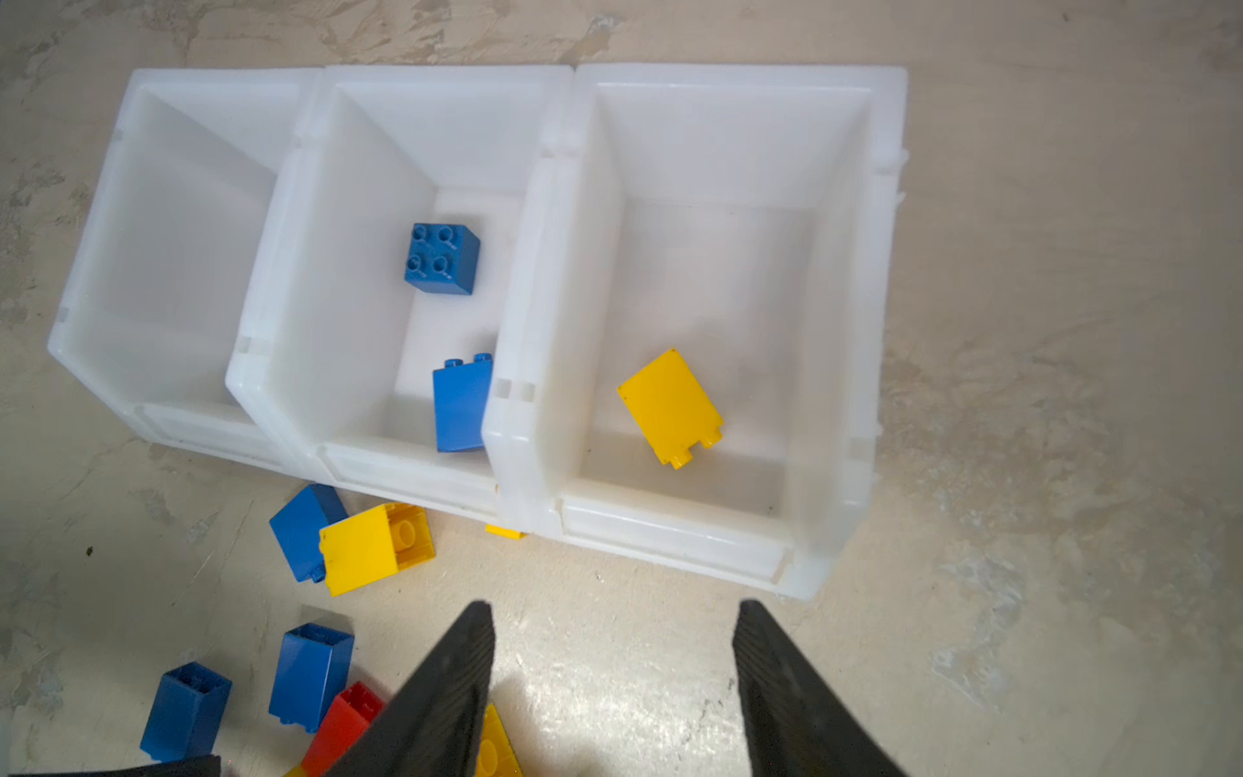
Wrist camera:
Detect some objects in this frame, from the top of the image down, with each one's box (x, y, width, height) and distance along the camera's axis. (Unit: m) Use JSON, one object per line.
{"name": "white plastic bin", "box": [485, 65, 421, 532], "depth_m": 0.230}
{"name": "white plastic bin", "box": [228, 67, 345, 452], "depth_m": 0.214}
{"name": "white plastic bin", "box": [49, 70, 270, 401], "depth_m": 0.238}
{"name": "blue toy brick", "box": [405, 223, 75, 72], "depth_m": 0.238}
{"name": "yellow toy brick", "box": [618, 349, 106, 120], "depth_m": 0.192}
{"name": "blue toy brick", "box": [433, 353, 60, 99], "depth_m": 0.213}
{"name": "blue toy brick", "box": [269, 484, 79, 98], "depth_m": 0.242}
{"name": "yellow toy brick", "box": [320, 503, 115, 93], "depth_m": 0.215}
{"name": "blue toy brick", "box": [269, 624, 85, 109], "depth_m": 0.229}
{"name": "blue toy brick", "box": [140, 662, 92, 101], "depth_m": 0.240}
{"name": "red toy brick", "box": [301, 682, 84, 95], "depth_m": 0.221}

